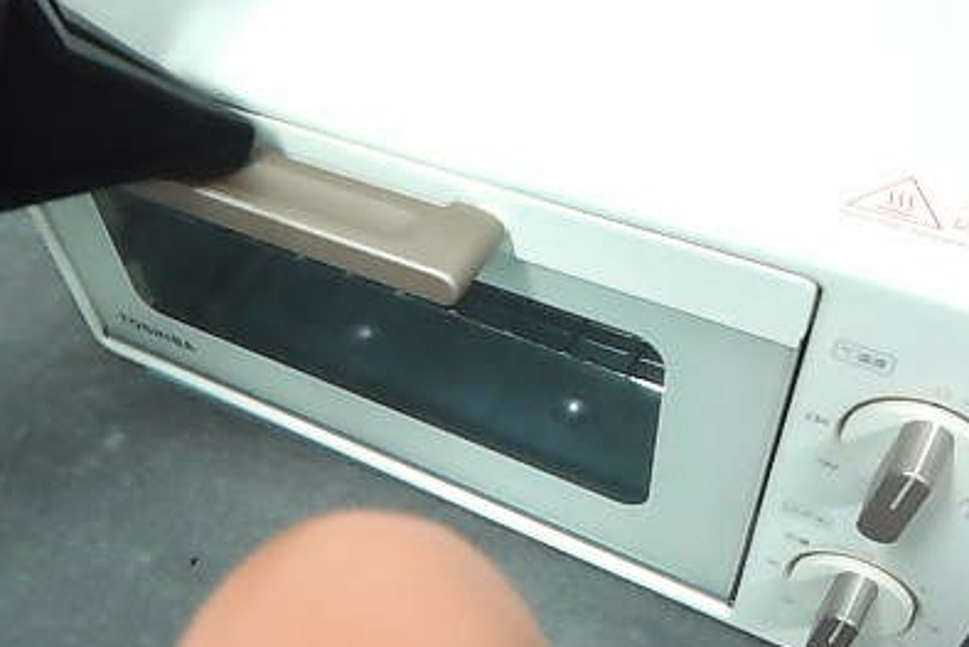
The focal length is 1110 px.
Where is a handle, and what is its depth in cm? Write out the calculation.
Pixel: (416, 247)
Edge pixels: (302, 252), (328, 172)
Size in pixels = sqrt((328 - 302)**2 + (252 - 172)**2) = 84 px
Actual size ~ 2.4 cm
Distance = focal length * actual size / size in pixels = 1110 * 2.4 / 84 = 31.7 cm
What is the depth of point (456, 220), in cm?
29.5
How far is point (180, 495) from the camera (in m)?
0.486
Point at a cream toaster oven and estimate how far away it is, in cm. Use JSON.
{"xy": [667, 222], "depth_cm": 26.6}
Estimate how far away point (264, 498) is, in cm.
47.9
